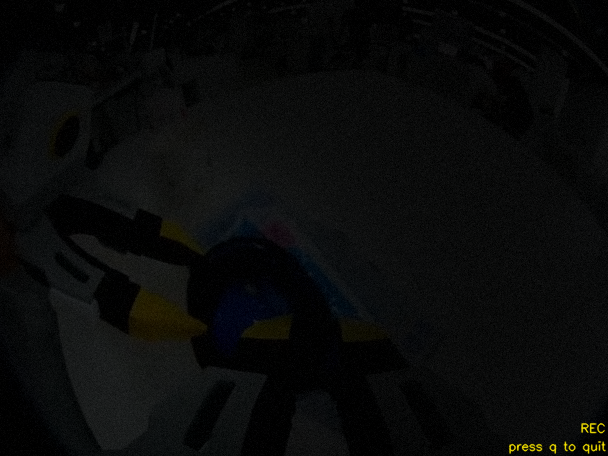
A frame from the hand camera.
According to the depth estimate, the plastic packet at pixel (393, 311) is 0.15 meters from the camera.
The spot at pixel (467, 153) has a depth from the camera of 0.33 meters.
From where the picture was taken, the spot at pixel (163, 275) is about 0.17 meters away.
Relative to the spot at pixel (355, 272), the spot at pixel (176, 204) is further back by 0.06 meters.
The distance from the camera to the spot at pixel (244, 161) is 0.28 meters.
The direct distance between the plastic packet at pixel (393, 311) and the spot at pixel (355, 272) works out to 0.04 meters.
